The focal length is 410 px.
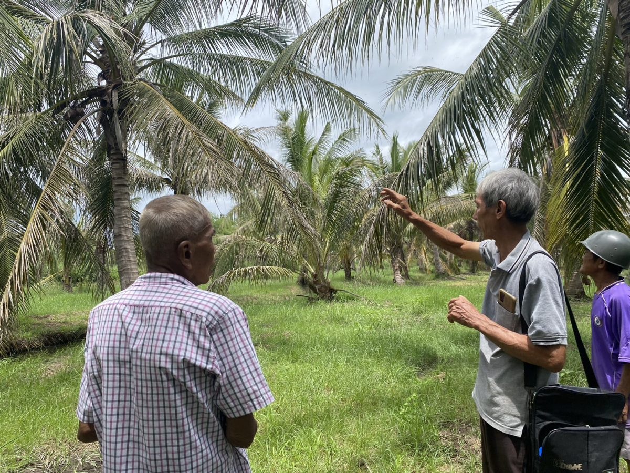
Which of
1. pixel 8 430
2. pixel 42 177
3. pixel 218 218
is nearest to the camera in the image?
pixel 8 430

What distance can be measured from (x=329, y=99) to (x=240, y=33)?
173 centimetres

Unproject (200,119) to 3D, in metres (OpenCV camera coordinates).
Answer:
(-1.61, -1.64, 5.74)

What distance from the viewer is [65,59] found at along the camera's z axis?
14.4ft

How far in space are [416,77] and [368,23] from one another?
4538 millimetres

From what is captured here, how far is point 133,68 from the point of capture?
532 cm

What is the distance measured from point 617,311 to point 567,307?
0.52 metres

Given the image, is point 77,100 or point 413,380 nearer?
point 413,380

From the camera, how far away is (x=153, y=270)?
1.17 meters

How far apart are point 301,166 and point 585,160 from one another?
8709mm

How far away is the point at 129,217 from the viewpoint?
577cm

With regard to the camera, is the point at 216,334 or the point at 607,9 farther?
the point at 607,9

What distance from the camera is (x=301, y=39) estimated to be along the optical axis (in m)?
4.52

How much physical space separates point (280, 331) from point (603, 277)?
18.0 ft

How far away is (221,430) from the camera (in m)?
1.17

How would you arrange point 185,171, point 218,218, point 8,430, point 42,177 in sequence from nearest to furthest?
point 8,430 < point 185,171 < point 42,177 < point 218,218

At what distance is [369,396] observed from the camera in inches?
152

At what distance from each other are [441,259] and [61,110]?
2220 centimetres

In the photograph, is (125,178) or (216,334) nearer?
(216,334)

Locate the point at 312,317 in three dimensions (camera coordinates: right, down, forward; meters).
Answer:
(-0.05, 1.59, 8.05)

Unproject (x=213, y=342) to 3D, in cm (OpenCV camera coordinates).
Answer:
(-27, 28, 107)

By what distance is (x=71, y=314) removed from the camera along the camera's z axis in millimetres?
10422

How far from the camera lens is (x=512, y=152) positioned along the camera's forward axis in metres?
4.93
